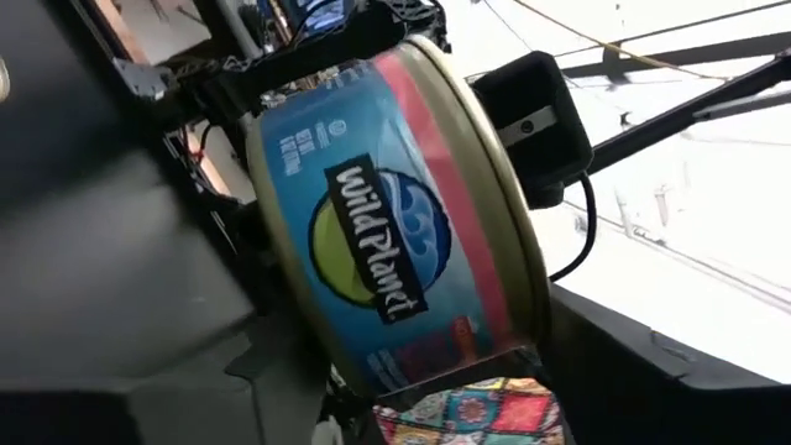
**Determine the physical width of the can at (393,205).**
Approx. 0.053 m.

